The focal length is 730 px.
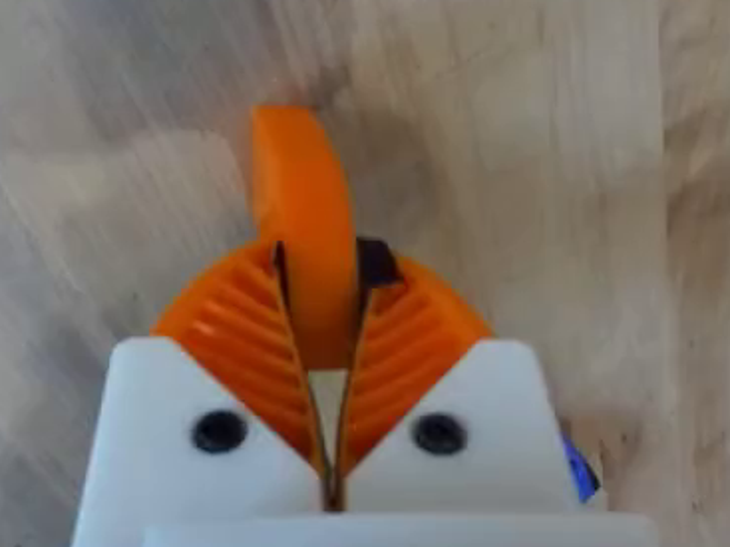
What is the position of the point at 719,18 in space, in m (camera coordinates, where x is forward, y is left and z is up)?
(0.293, -0.139, 0.100)

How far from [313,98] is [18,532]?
218 millimetres

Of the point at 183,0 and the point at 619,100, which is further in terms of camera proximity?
the point at 619,100

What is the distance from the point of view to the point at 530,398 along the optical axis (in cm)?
13.9

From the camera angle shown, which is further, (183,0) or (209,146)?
(209,146)

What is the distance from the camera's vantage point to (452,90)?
0.876 ft

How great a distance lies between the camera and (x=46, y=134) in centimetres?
22.3

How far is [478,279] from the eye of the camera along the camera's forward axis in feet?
1.040

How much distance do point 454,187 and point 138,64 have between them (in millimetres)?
129

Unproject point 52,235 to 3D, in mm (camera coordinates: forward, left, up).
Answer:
(241, 106, 13)

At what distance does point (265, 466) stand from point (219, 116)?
15.0cm

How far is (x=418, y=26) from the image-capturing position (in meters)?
0.250

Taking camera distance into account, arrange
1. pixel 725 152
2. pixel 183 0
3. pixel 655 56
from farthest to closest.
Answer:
pixel 725 152
pixel 655 56
pixel 183 0

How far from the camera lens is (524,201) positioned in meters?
0.305

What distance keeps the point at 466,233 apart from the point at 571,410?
0.136m

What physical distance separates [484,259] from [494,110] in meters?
0.066

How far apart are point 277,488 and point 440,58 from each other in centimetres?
18.4

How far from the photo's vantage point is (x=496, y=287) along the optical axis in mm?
323

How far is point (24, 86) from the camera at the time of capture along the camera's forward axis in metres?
0.214

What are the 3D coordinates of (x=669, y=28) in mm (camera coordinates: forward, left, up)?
(287, -117, 95)

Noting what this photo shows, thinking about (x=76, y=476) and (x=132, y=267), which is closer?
(x=132, y=267)

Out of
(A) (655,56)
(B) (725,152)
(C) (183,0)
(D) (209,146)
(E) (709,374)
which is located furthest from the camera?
(E) (709,374)

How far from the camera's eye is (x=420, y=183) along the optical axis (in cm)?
28.2
